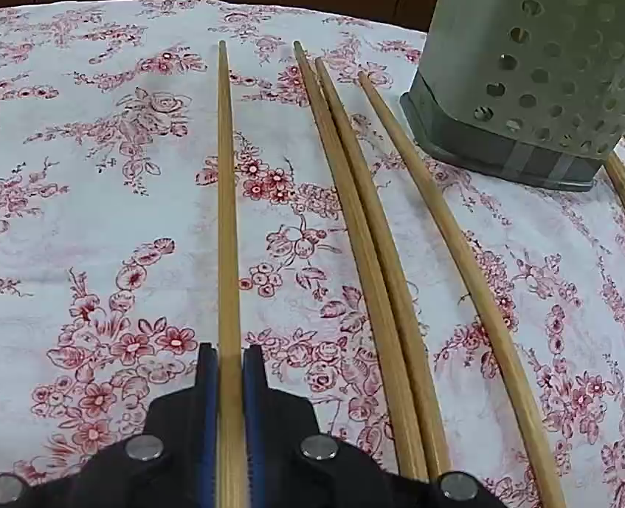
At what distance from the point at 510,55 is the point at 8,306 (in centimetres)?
22.2

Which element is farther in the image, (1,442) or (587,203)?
(587,203)

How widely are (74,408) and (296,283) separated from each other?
0.269ft

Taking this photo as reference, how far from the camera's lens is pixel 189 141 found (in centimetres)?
18.8

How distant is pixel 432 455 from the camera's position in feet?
0.40

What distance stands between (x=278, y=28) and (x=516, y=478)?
287mm

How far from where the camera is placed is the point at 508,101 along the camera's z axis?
194 millimetres

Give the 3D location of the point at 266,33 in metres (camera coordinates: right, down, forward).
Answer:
(-0.026, -0.144, 0.272)

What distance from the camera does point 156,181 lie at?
0.17m

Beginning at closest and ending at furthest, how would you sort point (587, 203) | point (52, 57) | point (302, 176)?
point (302, 176), point (52, 57), point (587, 203)

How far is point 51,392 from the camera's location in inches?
4.30

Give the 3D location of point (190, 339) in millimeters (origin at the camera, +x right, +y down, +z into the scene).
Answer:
(-36, 26, 132)

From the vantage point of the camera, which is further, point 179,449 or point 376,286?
point 376,286

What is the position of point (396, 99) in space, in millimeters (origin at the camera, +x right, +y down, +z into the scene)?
(51, -88, 250)

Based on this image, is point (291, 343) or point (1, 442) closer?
point (1, 442)

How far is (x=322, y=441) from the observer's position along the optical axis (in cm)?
8.3

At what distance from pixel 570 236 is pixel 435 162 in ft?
0.27

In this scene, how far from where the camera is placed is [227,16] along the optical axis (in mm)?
281

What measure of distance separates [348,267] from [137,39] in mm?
197

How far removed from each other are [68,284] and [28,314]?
17mm

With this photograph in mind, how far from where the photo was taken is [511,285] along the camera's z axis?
0.583 ft

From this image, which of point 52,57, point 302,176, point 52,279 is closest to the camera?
point 52,279

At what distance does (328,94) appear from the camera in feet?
0.76
